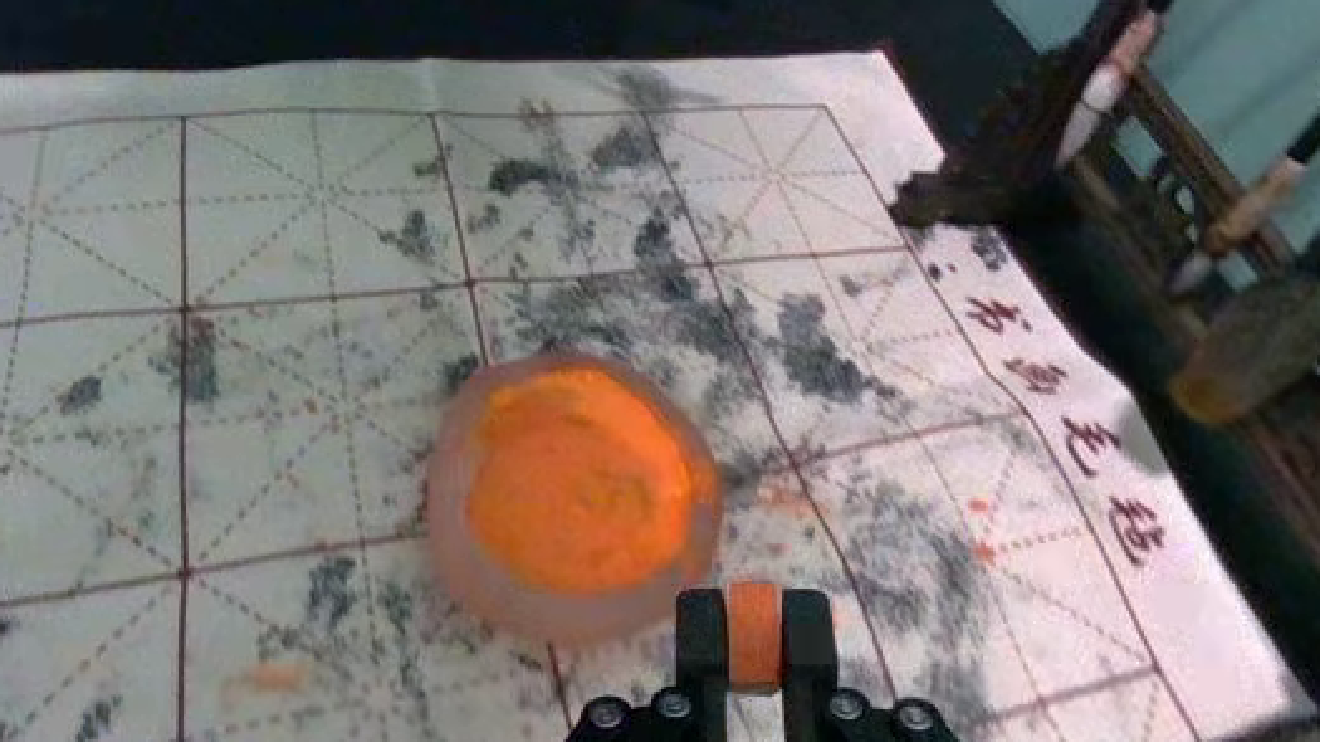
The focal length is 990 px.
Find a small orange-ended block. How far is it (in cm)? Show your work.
Position in the image: (753, 602)
Edge pixels: (752, 581), (756, 692)
Apparent span = √((756 - 752)² + (692 - 581)²) = 111 px
True span ≈ 1.7 cm
Distance from the camera = focal length · true span / apparent span = 990 · 1.7 / 111 = 15.2 cm
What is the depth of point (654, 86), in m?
0.48
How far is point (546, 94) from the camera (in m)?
0.46
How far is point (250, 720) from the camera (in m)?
0.26
